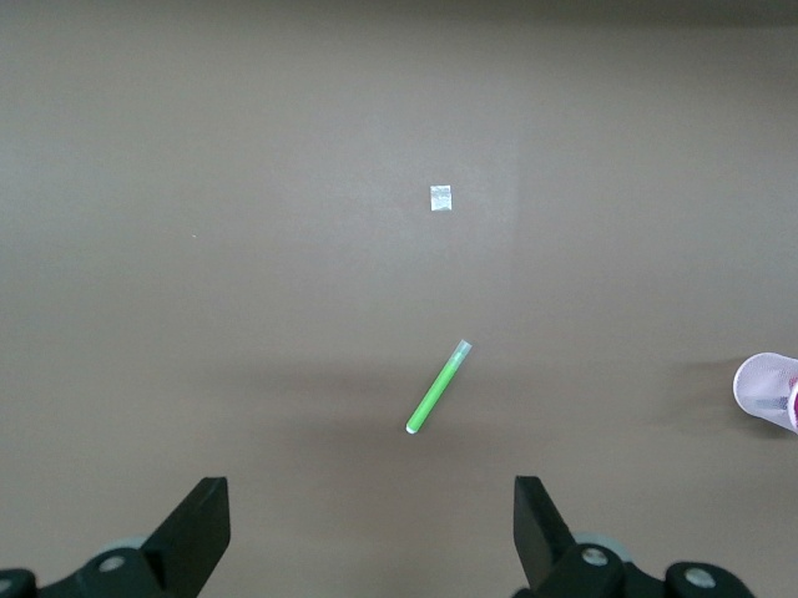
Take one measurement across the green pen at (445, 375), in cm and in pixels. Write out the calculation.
Actual size ≈ 13.1 cm
Endpoints: (408, 433), (467, 343)
Size in the image = √((467 − 408)² + (433 − 343)²) = 108 px
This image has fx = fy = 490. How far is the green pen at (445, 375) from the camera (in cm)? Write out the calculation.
Depth = focal length × actual size / size in the image = 490 × 13.1 / 108 = 59.4 cm
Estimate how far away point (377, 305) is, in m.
0.590
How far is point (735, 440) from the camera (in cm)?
59.9
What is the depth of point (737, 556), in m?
0.610
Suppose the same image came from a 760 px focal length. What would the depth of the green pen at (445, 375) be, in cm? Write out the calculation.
Depth = focal length × actual size / size in the image = 760 × 13.1 / 108 = 92.2 cm
